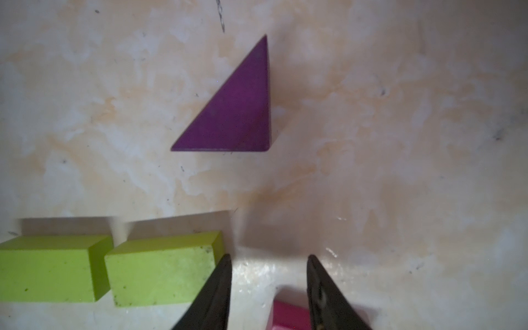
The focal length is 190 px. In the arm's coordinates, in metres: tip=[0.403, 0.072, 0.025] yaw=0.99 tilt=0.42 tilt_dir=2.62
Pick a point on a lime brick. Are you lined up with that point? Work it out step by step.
Lime brick: at (52, 268)
Spot straight below the gripper: (267, 253)
Gap right in the image ≈ -0.115 m
Gap up in the image ≈ -0.004 m
Image right, in the arm's axes = (cos(yaw), sin(yaw)) = (cos(0.99), sin(0.99)) = (0.549, 0.836)
Image up, in the arm's axes = (-sin(yaw), cos(yaw)) = (-0.836, 0.549)
Move = gap right · image right + gap up · image up = -0.115 · (0.549, 0.836) + (-0.004) · (-0.836, 0.549) = (-0.060, -0.098) m
Target = tip + move = (0.403, 0.072) + (-0.060, -0.098) = (0.343, -0.026) m
Distance to move = √((-0.060)² + (-0.098)²) = 0.115 m
Lined up (within 0.02 m)? 0.115 ≥ 0.02, so no
